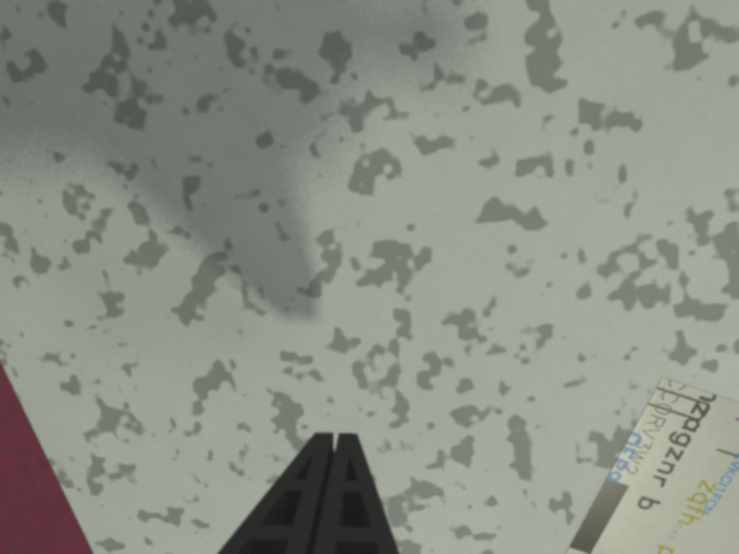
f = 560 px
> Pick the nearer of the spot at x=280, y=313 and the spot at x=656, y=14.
the spot at x=656, y=14
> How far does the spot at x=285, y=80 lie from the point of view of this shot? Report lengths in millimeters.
roughly 118 mm
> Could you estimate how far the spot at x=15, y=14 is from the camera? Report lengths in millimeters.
roughly 117 mm
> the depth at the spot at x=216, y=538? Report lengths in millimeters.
roughly 156 mm
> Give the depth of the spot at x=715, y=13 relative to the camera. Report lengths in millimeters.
roughly 109 mm
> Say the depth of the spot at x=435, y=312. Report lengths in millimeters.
roughly 132 mm
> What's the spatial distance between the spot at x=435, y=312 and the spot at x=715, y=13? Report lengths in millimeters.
roughly 82 mm
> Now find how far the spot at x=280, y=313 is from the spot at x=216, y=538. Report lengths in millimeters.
roughly 71 mm
